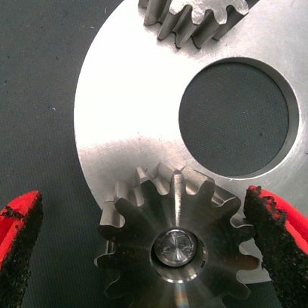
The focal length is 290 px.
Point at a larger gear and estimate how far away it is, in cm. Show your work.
Location: (174, 236)
Endpoints: (103, 236), (252, 236)
Size in the image = 252 − 103 = 149 px
Real size ≈ 4.5 cm
Depth = focal length × real size / size in the image = 290 × 4.5 / 149 = 8.8 cm
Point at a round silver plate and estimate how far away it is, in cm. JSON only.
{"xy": [124, 119], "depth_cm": 12.4}
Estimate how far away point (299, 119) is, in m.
0.125
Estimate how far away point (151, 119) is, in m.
0.125
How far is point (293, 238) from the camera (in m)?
0.073
